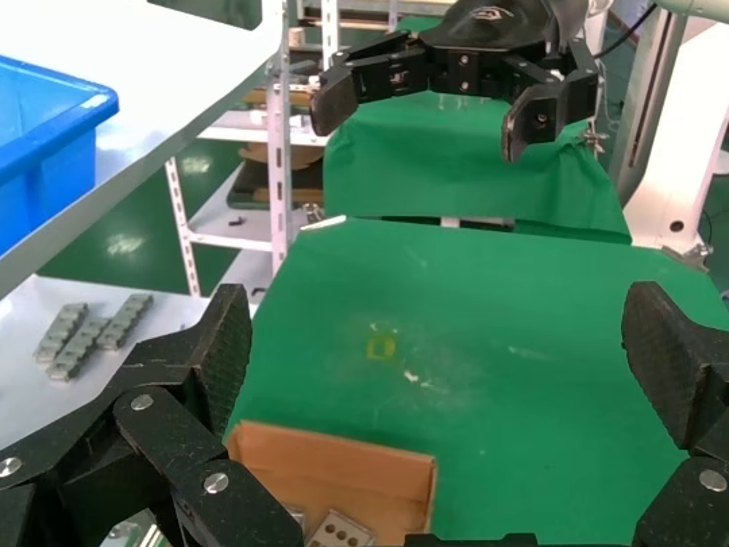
Q: I wonder if the spot at (x=76, y=303) is further away from the camera than the box @ (x=347, y=478).
A. No
B. Yes
A: B.
Q: How far from the spot at (x=112, y=184) is the box @ (x=347, y=478)?
A. 18 cm
B. 53 cm
C. 31 cm
A: C.
Q: Ranking the spot at (x=112, y=184) and the spot at (x=235, y=12) by distance from the camera, which comes out farther?
A. the spot at (x=112, y=184)
B. the spot at (x=235, y=12)
A: B.
